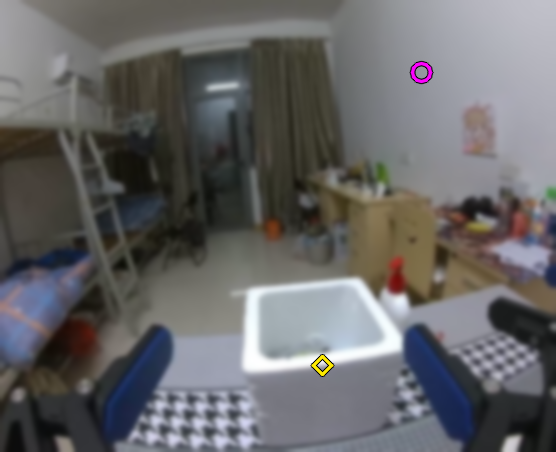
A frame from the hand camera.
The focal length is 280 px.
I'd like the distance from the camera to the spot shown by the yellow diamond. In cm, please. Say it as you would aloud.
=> twenty-four centimetres
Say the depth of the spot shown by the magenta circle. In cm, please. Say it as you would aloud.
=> one hundred seventy-one centimetres
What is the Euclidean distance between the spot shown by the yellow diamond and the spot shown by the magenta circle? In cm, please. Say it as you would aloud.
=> two hundred twenty-three centimetres
